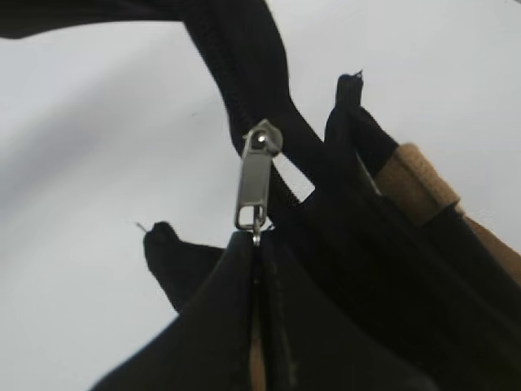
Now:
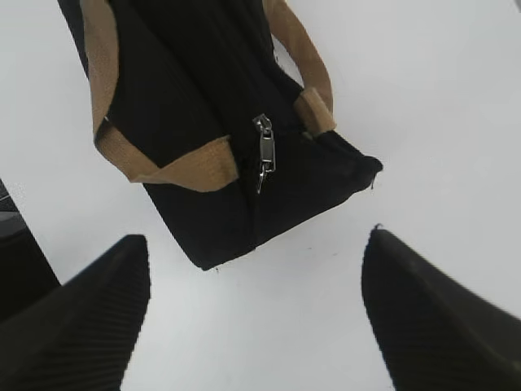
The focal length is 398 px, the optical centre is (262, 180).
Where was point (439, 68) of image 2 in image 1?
out of view
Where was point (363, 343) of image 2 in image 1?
out of view
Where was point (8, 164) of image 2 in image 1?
out of view
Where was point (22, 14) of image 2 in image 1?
[86, 271]
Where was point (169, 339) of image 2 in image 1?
out of view
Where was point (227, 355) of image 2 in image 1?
out of view
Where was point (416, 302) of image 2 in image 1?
on the gripper
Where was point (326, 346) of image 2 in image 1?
out of view
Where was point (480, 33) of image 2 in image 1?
out of view
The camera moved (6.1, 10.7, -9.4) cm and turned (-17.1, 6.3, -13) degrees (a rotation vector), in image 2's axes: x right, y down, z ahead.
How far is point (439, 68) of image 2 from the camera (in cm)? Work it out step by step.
In image 1: out of view, so can't triangulate
Depth ≈ 43.1 cm
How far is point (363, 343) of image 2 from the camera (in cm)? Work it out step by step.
In image 1: out of view, so can't triangulate
Depth ≈ 40.5 cm
